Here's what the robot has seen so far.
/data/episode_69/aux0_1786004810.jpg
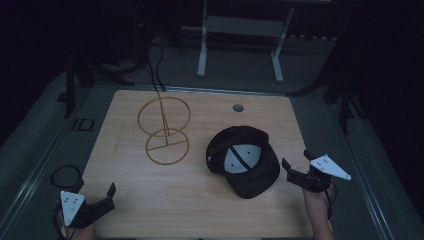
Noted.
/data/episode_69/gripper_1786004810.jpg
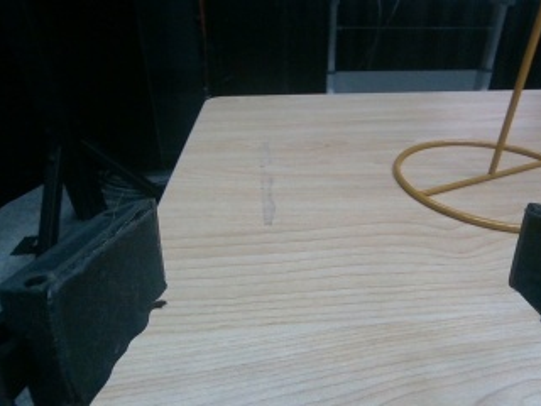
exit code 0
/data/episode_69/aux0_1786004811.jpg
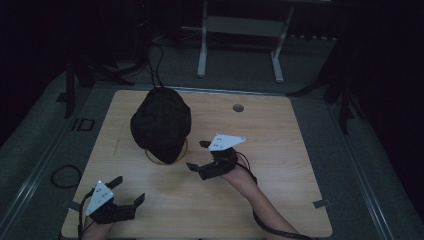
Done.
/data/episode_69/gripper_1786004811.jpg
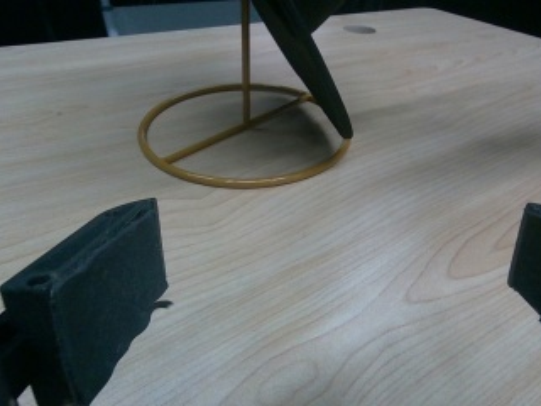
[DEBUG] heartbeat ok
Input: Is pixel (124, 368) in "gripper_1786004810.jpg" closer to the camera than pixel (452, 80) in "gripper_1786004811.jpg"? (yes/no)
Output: yes
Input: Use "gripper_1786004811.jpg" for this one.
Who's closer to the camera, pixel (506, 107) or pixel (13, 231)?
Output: pixel (13, 231)
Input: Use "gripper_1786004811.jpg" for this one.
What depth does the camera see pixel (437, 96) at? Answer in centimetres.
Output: 35.2 centimeters
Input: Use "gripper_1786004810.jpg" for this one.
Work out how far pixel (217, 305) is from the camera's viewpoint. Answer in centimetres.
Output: 19.2 centimeters
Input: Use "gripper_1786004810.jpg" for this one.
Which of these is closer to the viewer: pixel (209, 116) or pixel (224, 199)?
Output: pixel (224, 199)
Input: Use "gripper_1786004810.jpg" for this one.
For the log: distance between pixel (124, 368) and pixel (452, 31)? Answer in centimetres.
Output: 194.3 centimeters
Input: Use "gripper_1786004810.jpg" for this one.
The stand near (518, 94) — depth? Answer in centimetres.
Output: 25.2 centimeters
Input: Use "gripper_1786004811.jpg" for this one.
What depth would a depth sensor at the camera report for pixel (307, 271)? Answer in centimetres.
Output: 17.8 centimeters
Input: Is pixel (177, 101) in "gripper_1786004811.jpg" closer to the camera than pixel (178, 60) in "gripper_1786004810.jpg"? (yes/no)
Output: yes
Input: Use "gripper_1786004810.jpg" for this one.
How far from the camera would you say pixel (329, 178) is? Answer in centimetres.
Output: 30.9 centimeters
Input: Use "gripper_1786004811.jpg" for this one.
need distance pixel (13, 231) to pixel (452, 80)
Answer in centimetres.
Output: 40.9 centimeters
